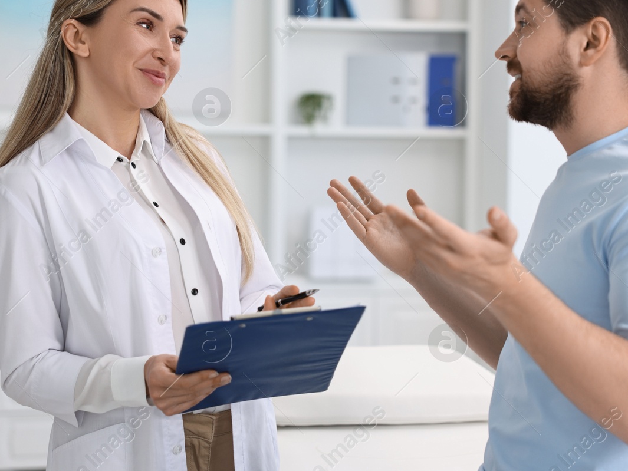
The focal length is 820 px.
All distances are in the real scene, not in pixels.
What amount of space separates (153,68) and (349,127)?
2270 millimetres

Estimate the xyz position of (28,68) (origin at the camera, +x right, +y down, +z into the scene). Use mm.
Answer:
(-1190, -697, 3450)

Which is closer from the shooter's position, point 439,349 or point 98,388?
point 98,388

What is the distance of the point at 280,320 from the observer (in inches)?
44.2

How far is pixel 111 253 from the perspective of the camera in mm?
1366

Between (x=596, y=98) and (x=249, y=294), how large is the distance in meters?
0.76

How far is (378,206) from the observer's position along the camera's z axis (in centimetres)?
144

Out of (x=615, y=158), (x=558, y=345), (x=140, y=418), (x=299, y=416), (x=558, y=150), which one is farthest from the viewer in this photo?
(x=558, y=150)

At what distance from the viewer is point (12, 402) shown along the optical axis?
3.23 metres

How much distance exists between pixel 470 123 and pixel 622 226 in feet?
9.17

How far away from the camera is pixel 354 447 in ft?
7.02

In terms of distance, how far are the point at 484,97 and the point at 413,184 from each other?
0.52 m

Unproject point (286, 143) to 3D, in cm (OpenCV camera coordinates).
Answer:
(-13, -43, 380)

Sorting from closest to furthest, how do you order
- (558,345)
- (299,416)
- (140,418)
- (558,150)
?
(558,345)
(140,418)
(299,416)
(558,150)

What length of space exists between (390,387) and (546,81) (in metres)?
1.28

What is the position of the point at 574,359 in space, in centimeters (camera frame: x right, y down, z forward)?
(30, 14, 95)

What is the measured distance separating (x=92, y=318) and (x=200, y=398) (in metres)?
0.25

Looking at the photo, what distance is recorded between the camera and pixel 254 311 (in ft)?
5.15

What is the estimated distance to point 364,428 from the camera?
90.3 inches

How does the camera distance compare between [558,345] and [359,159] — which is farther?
[359,159]

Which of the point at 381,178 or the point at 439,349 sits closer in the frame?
the point at 439,349

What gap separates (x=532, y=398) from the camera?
113 cm

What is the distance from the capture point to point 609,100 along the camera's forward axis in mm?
1202
